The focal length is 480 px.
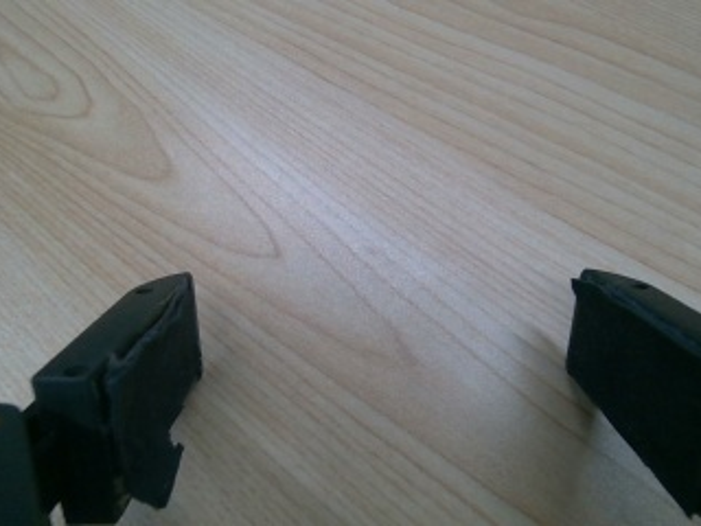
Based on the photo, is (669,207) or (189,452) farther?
(669,207)

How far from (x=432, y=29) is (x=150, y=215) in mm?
114

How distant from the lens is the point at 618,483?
10.4 cm

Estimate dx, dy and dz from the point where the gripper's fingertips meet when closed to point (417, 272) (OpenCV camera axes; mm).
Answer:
(10, -4, 14)

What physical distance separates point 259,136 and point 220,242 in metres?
0.04

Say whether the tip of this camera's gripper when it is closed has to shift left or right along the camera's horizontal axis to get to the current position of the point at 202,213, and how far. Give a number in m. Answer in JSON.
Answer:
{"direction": "left", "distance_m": 0.049}

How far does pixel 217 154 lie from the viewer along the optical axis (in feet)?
0.47

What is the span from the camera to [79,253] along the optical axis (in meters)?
0.13

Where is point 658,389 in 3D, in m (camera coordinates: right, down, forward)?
(0.046, 0.019, 0.071)

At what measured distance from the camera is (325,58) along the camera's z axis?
16.1 cm

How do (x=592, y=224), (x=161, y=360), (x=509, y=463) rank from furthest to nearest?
1. (x=592, y=224)
2. (x=509, y=463)
3. (x=161, y=360)

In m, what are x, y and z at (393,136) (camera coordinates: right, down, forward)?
(0.013, -0.039, 0.147)

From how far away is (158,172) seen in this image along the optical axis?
14.0 centimetres

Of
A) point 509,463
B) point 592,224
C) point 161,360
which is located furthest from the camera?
point 592,224

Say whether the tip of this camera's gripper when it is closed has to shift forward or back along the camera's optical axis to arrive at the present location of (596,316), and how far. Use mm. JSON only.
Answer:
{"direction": "back", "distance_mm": 28}

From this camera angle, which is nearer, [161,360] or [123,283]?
[161,360]

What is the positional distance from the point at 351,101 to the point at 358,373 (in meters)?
0.09

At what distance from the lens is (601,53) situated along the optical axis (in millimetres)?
163

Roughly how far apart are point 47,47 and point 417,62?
0.420 ft

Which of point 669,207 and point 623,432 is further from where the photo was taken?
point 669,207

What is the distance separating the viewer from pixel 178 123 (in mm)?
148

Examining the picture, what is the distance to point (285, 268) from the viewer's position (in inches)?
5.00

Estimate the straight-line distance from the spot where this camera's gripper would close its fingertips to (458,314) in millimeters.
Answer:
23

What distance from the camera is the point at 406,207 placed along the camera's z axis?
13.6 cm

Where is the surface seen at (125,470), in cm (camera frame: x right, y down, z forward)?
(-3.0, 2.8, 6.3)
